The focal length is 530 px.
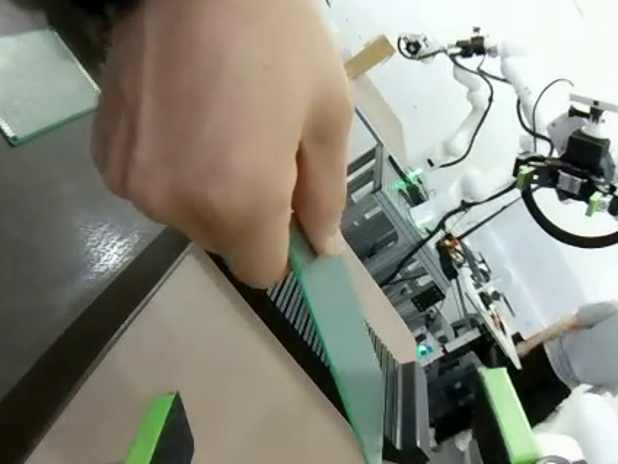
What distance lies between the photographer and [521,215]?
2346mm

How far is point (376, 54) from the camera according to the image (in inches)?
95.61

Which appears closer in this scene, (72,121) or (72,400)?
(72,400)

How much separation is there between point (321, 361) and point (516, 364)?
2.28 metres

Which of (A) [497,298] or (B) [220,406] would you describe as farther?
(A) [497,298]

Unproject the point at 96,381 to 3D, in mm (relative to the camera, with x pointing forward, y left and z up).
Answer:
(315, 137, -97)

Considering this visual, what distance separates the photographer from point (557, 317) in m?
2.22

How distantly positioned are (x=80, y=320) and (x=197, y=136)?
224mm

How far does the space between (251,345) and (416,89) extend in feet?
11.16

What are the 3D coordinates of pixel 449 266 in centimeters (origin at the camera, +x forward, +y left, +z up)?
(244.1, -66.6, -15.9)

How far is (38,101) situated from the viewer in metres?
0.41

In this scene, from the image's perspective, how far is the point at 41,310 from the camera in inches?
12.15

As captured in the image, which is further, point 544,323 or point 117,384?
point 544,323

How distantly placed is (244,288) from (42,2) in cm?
39.3

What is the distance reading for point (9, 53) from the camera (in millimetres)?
409

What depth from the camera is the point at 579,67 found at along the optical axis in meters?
3.49

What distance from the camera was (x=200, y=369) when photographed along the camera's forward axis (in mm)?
412

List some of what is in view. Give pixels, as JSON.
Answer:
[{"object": "PCB", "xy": [338, 337]}]
